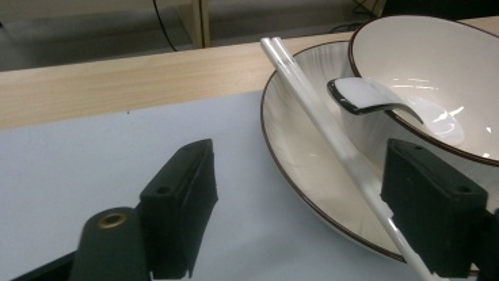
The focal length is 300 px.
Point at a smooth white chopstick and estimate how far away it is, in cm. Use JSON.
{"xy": [360, 170], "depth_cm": 14.3}
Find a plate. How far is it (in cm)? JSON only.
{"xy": [312, 170], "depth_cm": 17.9}
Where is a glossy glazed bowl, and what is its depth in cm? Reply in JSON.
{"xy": [441, 63], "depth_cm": 18.3}
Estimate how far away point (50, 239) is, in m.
0.14
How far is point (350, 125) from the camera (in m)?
0.15
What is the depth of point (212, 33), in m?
1.58
